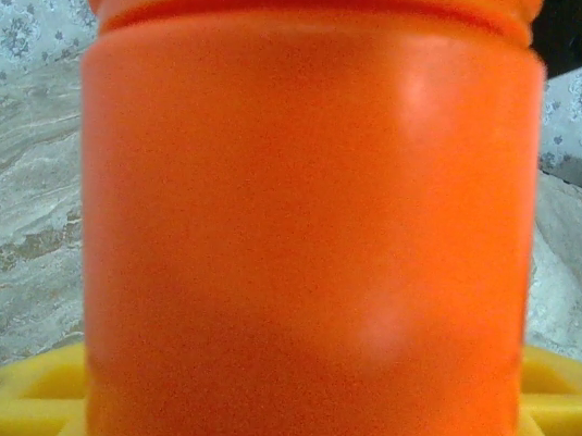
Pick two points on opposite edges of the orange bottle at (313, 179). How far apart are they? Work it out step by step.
Actual size ≈ 5.9 cm
Opposite edges: (84, 179), (535, 179)
Size in pixels = 535 - 84 = 451 px
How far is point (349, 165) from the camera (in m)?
0.044
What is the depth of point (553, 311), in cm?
41.9
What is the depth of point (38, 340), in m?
0.313
